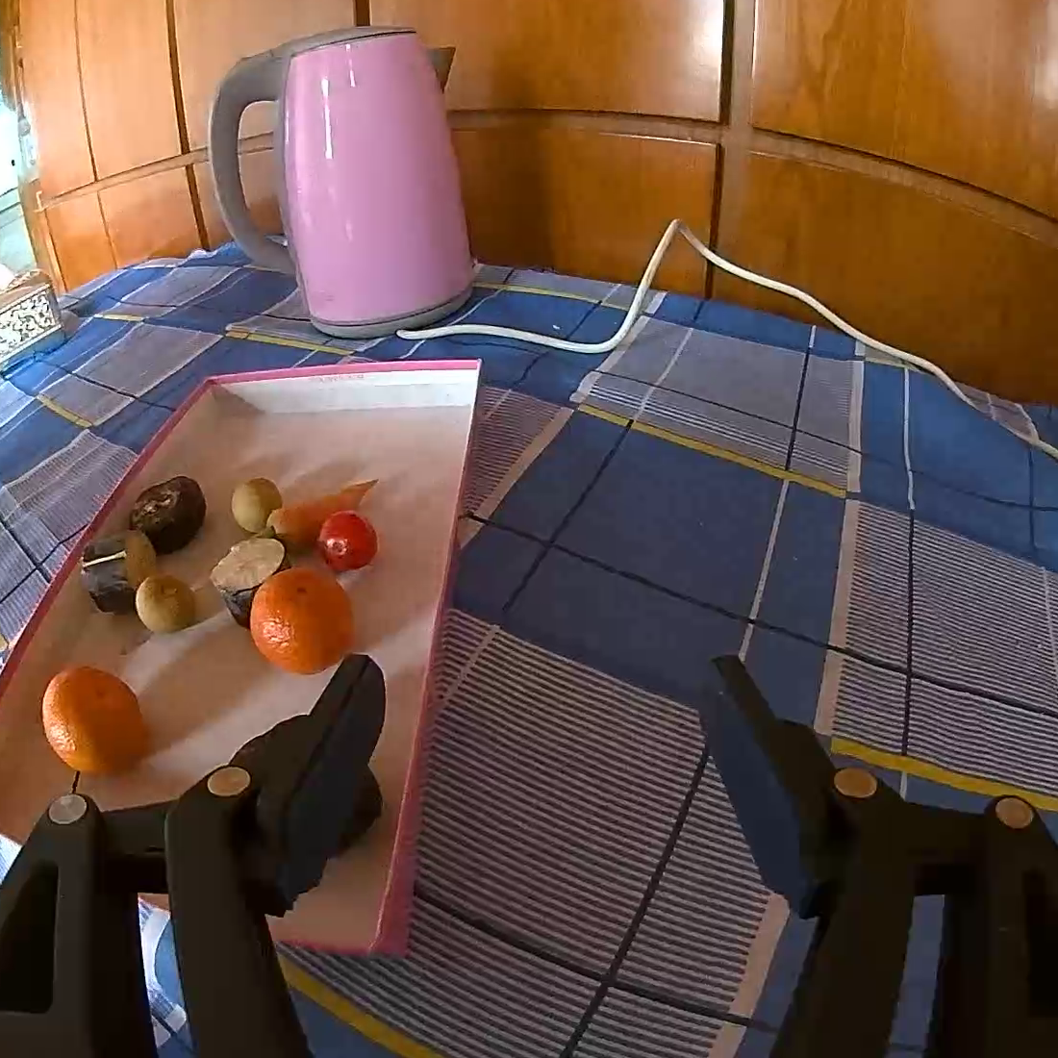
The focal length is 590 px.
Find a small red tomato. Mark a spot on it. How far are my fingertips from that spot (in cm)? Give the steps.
Where the fingertips would meet: pixel (544, 666), depth ~ 12.9 cm
Small red tomato: pixel (347, 542), depth ~ 23.3 cm
Ahead = object depth - fingertip depth = 23.3 - 12.9 = 10.4 cm
Right of the fingertips ~ -8.0 cm
Down from the fingertips ~ -2.0 cm
Distance = sqrt(ahead**2 + right**2 + down**2) = sqrt(10.4**2 + (-8.0)**2 + (-2.0)**2) = 13.3 cm
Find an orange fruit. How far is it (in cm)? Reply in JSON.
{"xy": [90, 716], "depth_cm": 14.7}
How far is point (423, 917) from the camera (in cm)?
14.0
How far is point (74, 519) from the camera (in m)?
0.274
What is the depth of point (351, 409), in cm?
34.1
